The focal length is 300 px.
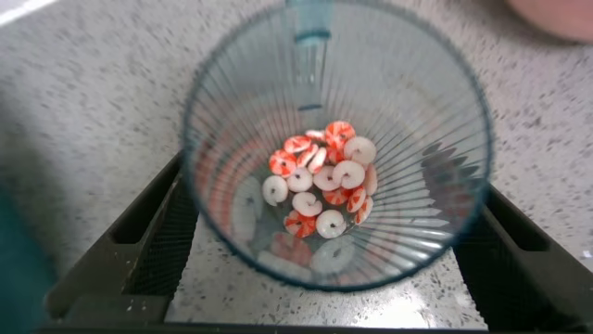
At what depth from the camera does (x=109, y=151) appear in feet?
0.63

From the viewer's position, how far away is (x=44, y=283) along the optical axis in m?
0.16

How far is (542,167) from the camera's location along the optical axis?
183 millimetres

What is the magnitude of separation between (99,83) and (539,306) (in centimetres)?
24.6

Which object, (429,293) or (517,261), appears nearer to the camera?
(517,261)

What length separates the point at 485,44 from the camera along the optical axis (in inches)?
7.95

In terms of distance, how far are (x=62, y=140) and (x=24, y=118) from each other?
3.2cm

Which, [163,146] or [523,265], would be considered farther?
[163,146]

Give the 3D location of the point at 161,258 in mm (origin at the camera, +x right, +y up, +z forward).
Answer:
(-35, -25, 80)

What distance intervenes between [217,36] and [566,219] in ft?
0.82

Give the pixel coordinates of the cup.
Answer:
(417, 102)

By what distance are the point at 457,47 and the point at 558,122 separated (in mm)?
79

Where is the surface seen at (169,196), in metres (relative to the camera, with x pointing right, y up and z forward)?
(-0.036, -0.009, 0.087)

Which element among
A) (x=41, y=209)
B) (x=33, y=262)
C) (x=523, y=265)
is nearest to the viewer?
(x=523, y=265)

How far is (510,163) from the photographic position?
18.4cm

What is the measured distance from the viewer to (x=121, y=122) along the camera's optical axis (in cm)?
19.5

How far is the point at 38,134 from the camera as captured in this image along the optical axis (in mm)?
195

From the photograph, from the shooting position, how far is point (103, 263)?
69 mm
